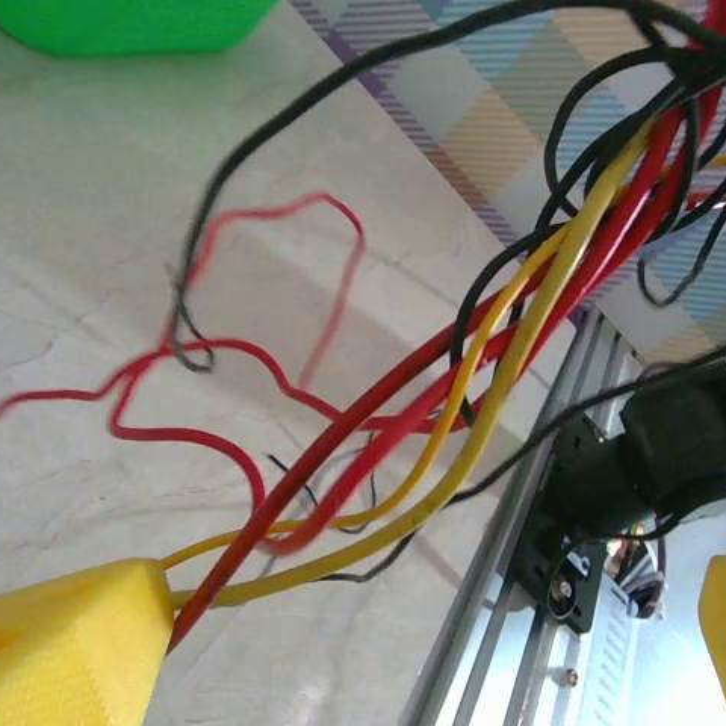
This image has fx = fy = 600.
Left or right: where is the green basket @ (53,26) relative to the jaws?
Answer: The green basket @ (53,26)? left.
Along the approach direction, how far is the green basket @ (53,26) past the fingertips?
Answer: 30.8 centimeters or so.
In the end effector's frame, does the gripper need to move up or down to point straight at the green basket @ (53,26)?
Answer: Shift up.
